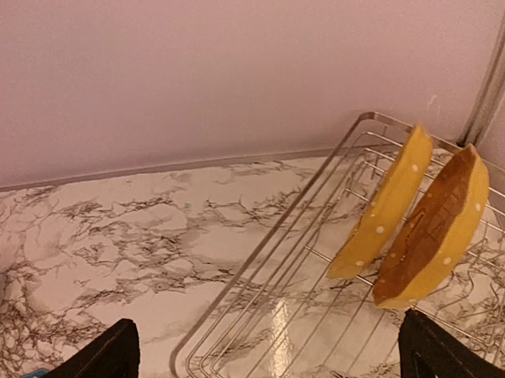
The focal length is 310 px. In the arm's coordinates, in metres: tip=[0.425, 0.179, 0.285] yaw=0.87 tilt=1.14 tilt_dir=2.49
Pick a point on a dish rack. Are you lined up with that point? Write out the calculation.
Dish rack: at (287, 331)
Going straight down, the gripper lands at: (294, 377)
Error right in the image ≈ -0.006 m
Error up in the image ≈ 0.058 m
Image right, in the arm's axes = (cos(yaw), sin(yaw)) = (cos(0.87), sin(0.87)) = (0.645, 0.764)
Image up, in the arm's axes = (-sin(yaw), cos(yaw)) = (-0.764, 0.645)
Move = error right × image right + error up × image up = -0.006 × (0.645, 0.764) + 0.058 × (-0.764, 0.645) = (-0.048, 0.033) m
Target = tip + move = (0.425, 0.179) + (-0.048, 0.033) = (0.377, 0.212) m
Distance to move = √((-0.048)² + 0.033²) = 0.058 m
Lined up (within 0.02 m)? 0.058 ≥ 0.02, so no
